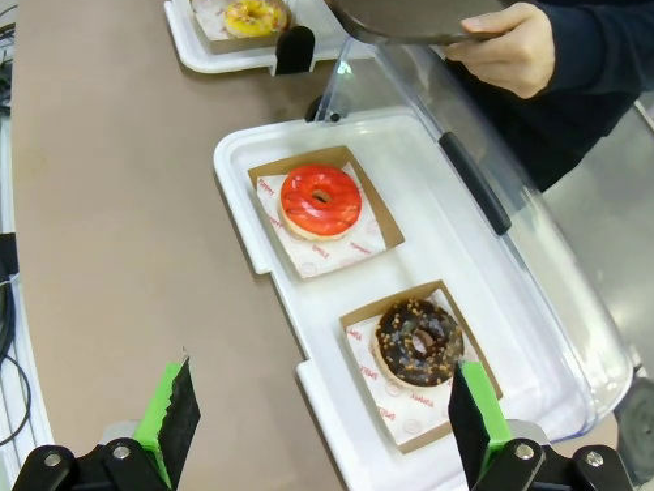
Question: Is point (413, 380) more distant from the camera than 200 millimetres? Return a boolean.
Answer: true

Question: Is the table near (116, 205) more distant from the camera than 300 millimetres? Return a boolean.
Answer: true

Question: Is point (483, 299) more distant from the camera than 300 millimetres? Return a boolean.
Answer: true

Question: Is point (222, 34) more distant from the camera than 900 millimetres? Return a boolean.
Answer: false

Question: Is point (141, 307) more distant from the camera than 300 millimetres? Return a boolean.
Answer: true

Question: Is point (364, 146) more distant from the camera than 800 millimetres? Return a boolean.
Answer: false

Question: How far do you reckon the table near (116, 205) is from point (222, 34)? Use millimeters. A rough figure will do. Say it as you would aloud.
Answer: three hundred sixteen millimetres

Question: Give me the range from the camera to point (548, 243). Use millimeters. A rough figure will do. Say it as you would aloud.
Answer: five hundred sixty-five millimetres

